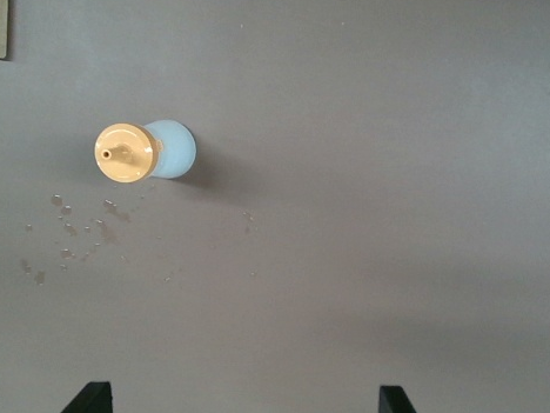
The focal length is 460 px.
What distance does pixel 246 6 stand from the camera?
0.55m

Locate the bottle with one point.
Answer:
[141, 151]

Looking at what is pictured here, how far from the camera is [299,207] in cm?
57.8

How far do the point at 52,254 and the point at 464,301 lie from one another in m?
0.55

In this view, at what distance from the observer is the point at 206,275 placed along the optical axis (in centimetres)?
59.3

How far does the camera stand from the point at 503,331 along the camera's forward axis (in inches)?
23.32

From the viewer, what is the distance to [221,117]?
565mm

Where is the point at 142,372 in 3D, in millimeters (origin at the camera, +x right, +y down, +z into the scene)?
(-182, 228, 614)

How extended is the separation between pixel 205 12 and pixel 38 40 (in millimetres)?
205

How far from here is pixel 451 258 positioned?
1.906 ft

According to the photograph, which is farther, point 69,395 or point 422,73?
point 69,395

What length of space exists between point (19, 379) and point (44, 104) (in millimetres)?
378

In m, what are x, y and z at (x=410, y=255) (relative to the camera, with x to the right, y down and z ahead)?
(0.175, 0.064, 0.582)

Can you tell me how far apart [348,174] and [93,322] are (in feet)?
1.28

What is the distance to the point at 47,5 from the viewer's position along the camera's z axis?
1.810 ft

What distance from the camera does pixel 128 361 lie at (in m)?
0.61

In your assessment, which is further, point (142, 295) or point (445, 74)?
point (142, 295)
